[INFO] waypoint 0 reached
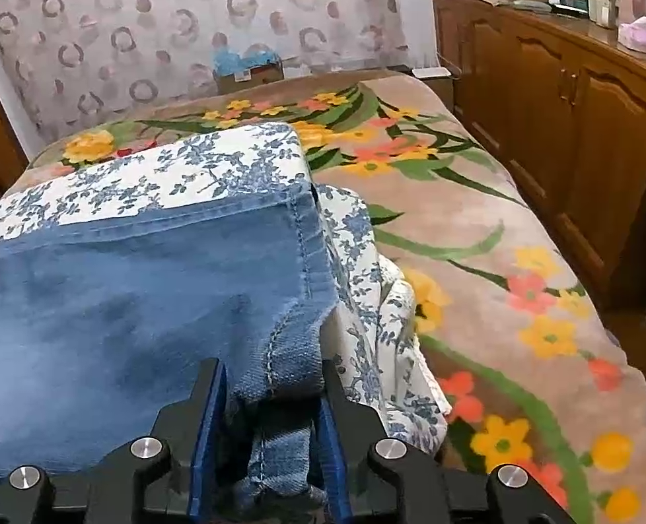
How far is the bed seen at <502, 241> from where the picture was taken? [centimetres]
56.8 centimeters.
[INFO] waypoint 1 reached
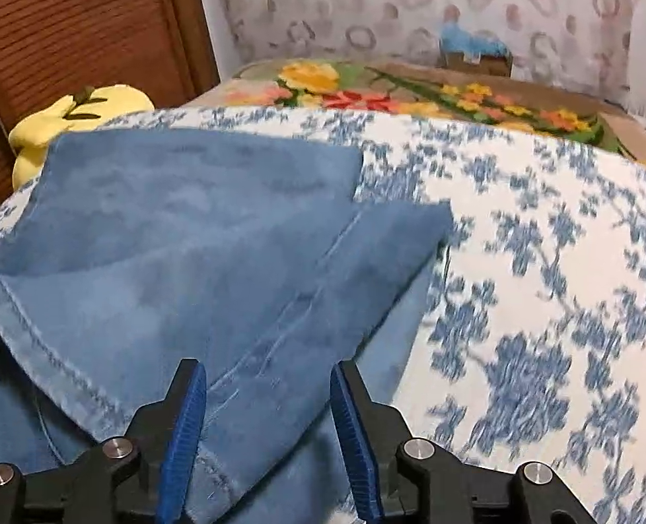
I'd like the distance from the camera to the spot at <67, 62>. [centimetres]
81.9 centimeters.
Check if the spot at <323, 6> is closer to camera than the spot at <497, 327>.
No.
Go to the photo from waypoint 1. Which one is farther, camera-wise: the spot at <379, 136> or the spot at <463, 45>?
The spot at <463, 45>.
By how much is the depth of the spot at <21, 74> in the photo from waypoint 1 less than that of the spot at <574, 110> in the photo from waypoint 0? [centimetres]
29.5 centimeters.
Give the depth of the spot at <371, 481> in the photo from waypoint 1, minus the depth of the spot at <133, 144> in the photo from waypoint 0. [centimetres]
-97.8 centimeters.
